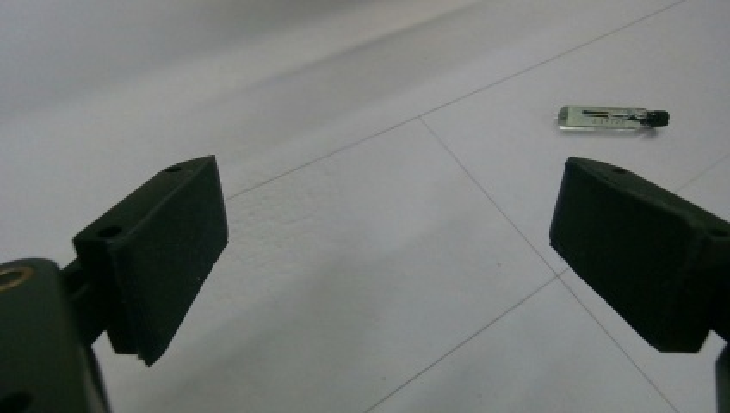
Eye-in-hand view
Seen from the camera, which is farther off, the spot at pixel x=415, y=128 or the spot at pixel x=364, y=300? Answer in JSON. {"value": "spot at pixel x=415, y=128"}
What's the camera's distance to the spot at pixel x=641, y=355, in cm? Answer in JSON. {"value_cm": 13.2}
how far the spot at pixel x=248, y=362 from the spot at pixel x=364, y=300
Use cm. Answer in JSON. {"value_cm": 4.3}
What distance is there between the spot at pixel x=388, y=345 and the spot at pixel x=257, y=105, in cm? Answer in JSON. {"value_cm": 12.3}
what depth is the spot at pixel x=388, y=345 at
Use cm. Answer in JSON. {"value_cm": 12.8}
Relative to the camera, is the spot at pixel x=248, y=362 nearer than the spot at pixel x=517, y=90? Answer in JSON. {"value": true}
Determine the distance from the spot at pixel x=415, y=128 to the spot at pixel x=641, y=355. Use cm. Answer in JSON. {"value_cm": 12.5}
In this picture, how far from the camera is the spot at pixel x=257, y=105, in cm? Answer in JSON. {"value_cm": 17.8}
